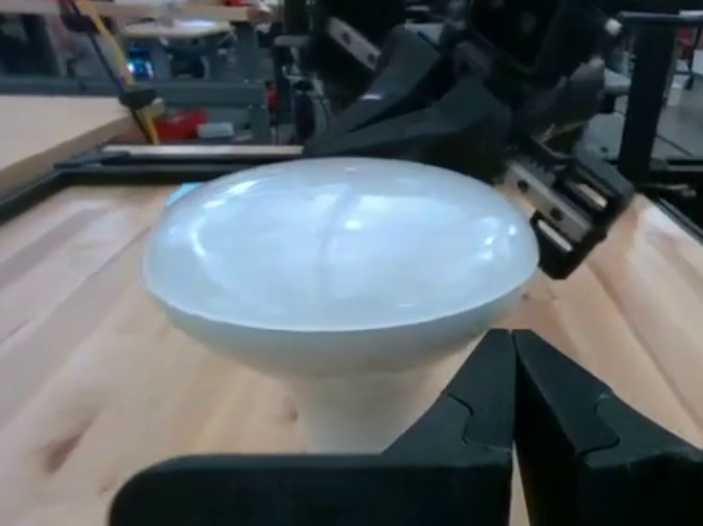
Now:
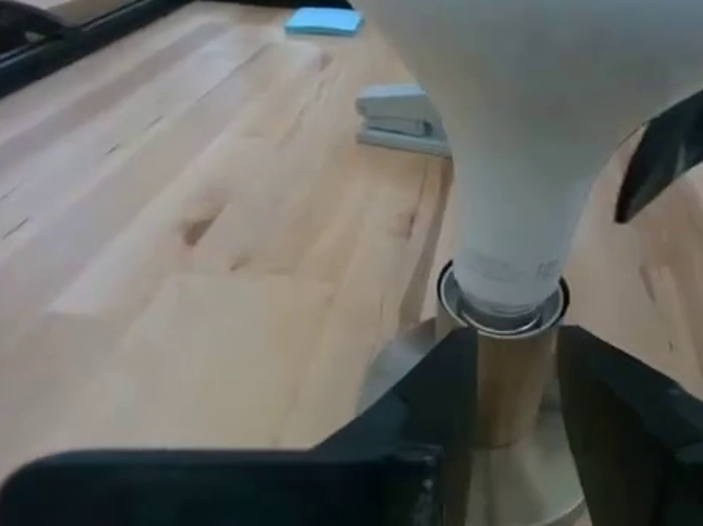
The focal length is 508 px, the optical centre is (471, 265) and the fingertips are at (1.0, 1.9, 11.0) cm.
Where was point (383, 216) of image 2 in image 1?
[268, 402]
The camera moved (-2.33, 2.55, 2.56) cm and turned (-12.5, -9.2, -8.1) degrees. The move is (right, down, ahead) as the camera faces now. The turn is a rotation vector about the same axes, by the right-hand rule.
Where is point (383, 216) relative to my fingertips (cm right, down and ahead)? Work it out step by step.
Same point in image 1: (268, 402)
Lens distortion: small
Without the rotation = (268, 402) rotated by (12.5, 9.2, 8.1) degrees = (354, 262)
Disparity in y = 262 − 216 = 46 px
Pixels from centre = 262 − 265 = -3 px
Depth = (focal length × move down − pixels from centre × move ahead) / disparity = (508 × 2.55 − (-3) × 2.56) / 46 = (1295.4 − (-7.68)) / 46 = 1303.08 / 46 = 28.3 cm
Right of the camera = (x − centre x) × depth / focal length = (383 − 471) × 28.3 / 508 = -4.9 cm
Down from the camera = (y − centre y) × depth / focal length = (216 − 265) × 28.3 / 508 = -2.7 cm
From the fingertips = (right, down, depth) − fingertips = (-4.9, -2.7, 28.3) − (1.0, 1.9, 11.0) = (-5.9, -4.6, 17.3) cm
Between the fingers? no
